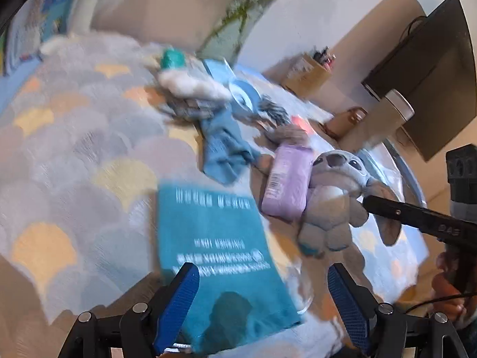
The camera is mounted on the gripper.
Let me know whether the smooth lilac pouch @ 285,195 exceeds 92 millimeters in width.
No.
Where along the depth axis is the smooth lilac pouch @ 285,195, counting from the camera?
20.2 centimeters, roughly.
